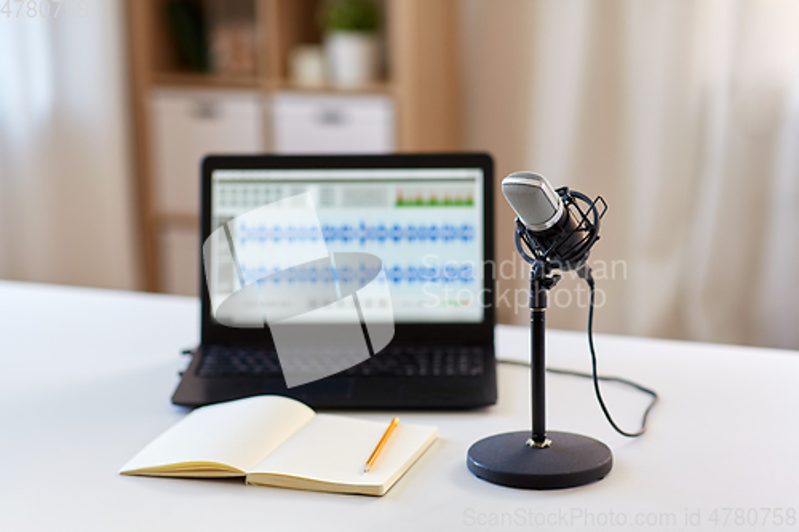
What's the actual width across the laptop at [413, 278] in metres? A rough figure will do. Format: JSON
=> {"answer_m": 0.4}
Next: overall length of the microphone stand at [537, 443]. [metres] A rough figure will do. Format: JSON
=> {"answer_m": 0.3}
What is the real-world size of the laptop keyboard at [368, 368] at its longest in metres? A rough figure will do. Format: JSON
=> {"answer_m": 0.3}
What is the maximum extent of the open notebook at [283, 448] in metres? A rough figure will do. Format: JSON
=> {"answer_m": 0.3}
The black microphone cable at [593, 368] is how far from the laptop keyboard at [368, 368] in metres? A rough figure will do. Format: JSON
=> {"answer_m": 0.3}
